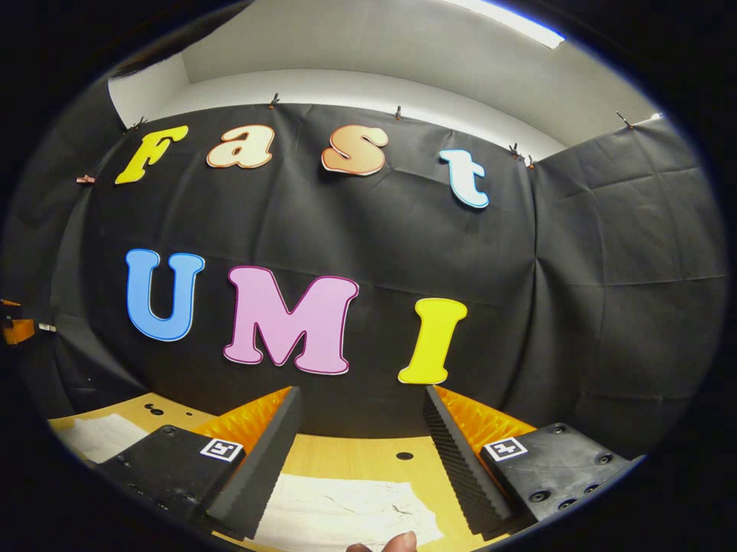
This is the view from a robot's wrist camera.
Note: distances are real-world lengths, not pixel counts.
Q1. How far apart, point to point, are the spot at pixel (x=523, y=372) and the spot at pixel (x=452, y=360)? Round it. Reply in plain English.
A1. Around 0.36 m.

Q2. Depth estimate for the spot at pixel (x=523, y=372), please. Round it. Reply in plain English.
A2. 0.77 m from the camera.

Q3. camera to the spot at pixel (x=281, y=173) distance pls
Round it. Reply in plain English.
A3. It's about 0.69 m away.

Q4. How far is the spot at pixel (x=452, y=360) from where the picture was taken? Round it. Reply in plain English.
A4. Its depth is about 0.75 m.

Q5. I'm wondering how far the spot at pixel (x=193, y=374) is from the spot at pixel (x=501, y=366). Round it. Reply in plain English.
A5. Roughly 1.10 m.

Q6. i need the depth for the spot at pixel (x=388, y=194)
Round it. Reply in plain English.
A6. Maybe 0.76 m.

Q7. Could you figure out which of the spot at pixel (x=193, y=374) and the spot at pixel (x=501, y=366) is farther away? Reply in plain English.
A7. The spot at pixel (x=501, y=366) is deeper.

